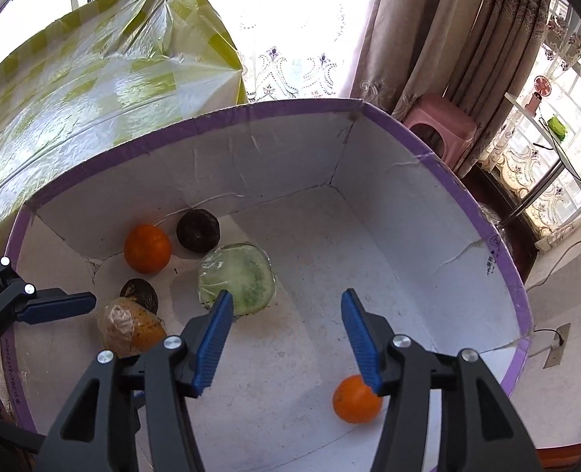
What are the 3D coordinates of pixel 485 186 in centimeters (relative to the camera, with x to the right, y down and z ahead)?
(126.7, -32.0, 117.2)

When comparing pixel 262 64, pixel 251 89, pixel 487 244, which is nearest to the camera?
pixel 487 244

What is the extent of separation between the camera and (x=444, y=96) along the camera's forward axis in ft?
3.217

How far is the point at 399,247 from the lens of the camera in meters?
0.220

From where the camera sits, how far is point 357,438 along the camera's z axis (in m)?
0.144

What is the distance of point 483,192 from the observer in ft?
3.923

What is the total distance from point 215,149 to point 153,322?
0.136 metres

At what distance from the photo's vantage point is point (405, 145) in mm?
175

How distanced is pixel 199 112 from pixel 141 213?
98 millimetres

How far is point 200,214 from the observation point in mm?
206

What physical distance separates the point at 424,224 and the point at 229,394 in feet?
0.708

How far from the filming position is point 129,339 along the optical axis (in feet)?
0.360

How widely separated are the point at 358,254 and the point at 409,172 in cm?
9.6

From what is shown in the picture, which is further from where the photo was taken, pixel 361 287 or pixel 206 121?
pixel 361 287

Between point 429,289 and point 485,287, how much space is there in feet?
0.202

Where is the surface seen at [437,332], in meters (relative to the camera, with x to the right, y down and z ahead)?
(0.142, 0.093, 0.189)

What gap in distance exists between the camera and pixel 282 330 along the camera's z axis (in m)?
0.194

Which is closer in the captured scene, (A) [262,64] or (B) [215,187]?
(B) [215,187]

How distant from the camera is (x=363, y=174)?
0.755 ft

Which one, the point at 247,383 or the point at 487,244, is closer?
the point at 487,244

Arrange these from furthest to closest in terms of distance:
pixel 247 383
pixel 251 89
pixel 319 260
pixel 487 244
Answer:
pixel 251 89
pixel 319 260
pixel 247 383
pixel 487 244

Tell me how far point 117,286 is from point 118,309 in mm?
88

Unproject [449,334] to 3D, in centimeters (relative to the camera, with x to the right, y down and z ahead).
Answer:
(14.7, 9.1, 17.6)
